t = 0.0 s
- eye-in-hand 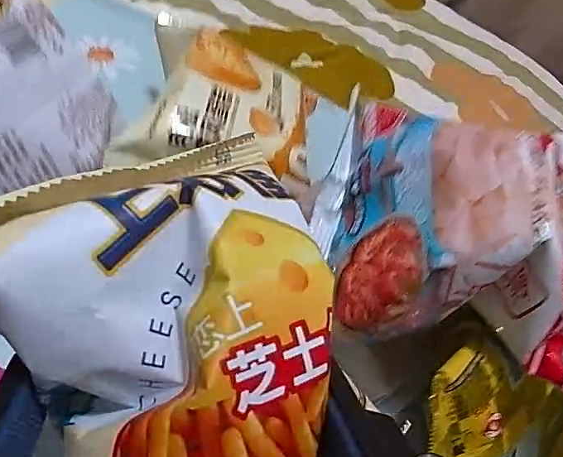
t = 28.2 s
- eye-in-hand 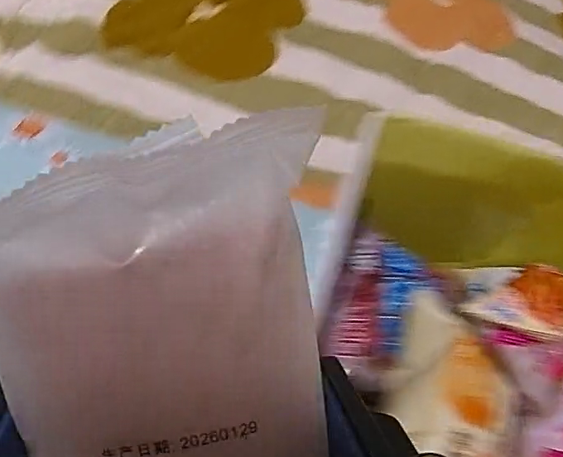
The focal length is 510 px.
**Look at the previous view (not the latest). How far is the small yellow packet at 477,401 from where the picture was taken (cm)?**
I'd say 14.9 centimeters.

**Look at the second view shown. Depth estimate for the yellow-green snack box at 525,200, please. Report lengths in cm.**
It's roughly 30.1 centimeters from the lens.

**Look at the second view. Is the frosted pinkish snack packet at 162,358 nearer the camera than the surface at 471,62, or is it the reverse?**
The frosted pinkish snack packet at 162,358 is nearer.

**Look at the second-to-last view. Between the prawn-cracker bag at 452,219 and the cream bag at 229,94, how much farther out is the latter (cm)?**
By about 7.4 centimeters.

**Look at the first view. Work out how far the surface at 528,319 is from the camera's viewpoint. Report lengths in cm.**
It's 13.6 centimeters away.

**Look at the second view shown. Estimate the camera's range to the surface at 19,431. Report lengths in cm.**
The camera is 8.7 centimeters from the surface at 19,431.

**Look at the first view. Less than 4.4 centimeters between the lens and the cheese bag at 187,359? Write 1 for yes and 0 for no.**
0

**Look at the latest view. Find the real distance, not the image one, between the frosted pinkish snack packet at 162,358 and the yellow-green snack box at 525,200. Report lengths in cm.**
About 28.1 centimeters apart.

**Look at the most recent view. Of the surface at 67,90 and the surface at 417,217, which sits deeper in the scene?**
Probably the surface at 67,90.

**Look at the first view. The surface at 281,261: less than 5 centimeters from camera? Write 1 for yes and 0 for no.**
0

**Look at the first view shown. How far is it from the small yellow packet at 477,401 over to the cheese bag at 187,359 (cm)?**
It comes to 10.9 centimeters.

